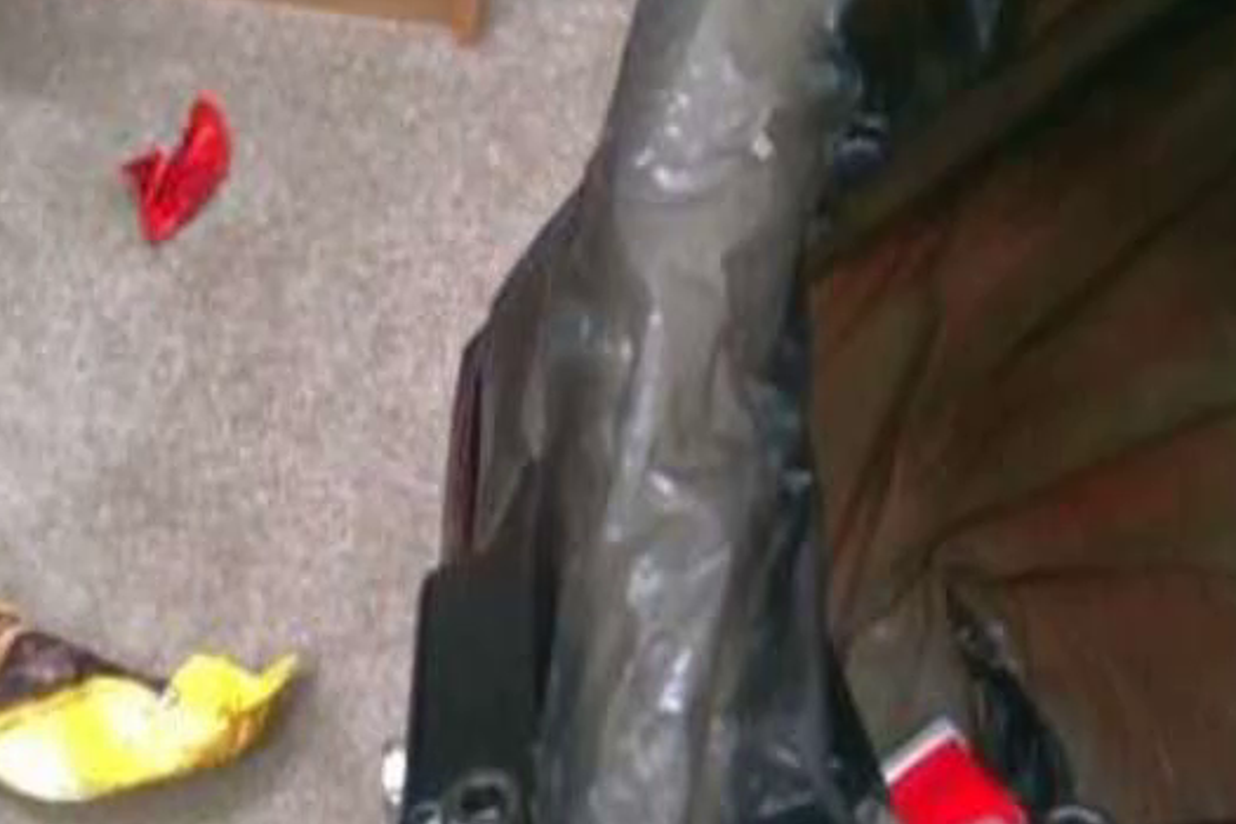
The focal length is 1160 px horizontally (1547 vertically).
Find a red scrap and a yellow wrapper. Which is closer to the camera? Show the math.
Red scrap: at (180, 168), depth ≈ 63.7 cm
Yellow wrapper: at (1, 662), depth ≈ 42.4 cm
Depths: 42.4 < 63.7
Closer: yellow wrapper
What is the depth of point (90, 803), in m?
0.44
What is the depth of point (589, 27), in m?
0.74
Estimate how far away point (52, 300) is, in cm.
59.7
